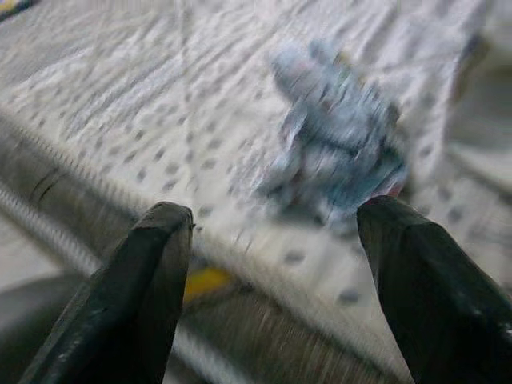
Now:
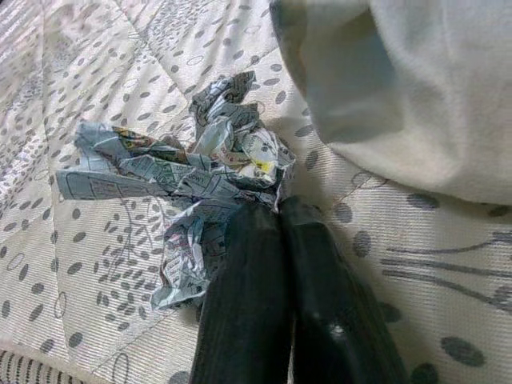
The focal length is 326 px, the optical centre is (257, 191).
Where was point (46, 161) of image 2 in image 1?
[182, 81]
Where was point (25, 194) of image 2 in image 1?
[160, 99]
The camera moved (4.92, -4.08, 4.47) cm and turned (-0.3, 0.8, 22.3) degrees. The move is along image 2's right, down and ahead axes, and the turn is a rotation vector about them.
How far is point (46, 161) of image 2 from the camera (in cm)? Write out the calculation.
Same point in image 1: (182, 81)
Lens distortion: small
Without the rotation = (182, 81) rotated by (0.3, -0.8, -22.3) degrees = (140, 116)
Shift in x = 140 - 46 = 94 px
Pixels from centre = 140 - 257 = -117 px
Depth = (focal length * move right - pixels from centre * move ahead) / shift = (326 * 4.92 - (-117) * 4.47) / 94 = (1603.92 - (-522.99)) / 94 = 2126.91 / 94 = 22.6 cm
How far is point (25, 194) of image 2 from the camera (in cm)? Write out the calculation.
Same point in image 1: (160, 99)
Lens distortion: small
Without the rotation = (160, 99) rotated by (0.3, -0.8, -22.3) degrees = (127, 142)
Shift in x = 127 - 25 = 102 px
Pixels from centre = 127 - 257 = -130 px
Depth = (focal length * move right - pixels from centre * move ahead) / shift = (326 * 4.92 - (-130) * 4.47) / 102 = (1603.92 - (-581.1)) / 102 = 2185.02 / 102 = 21.4 cm
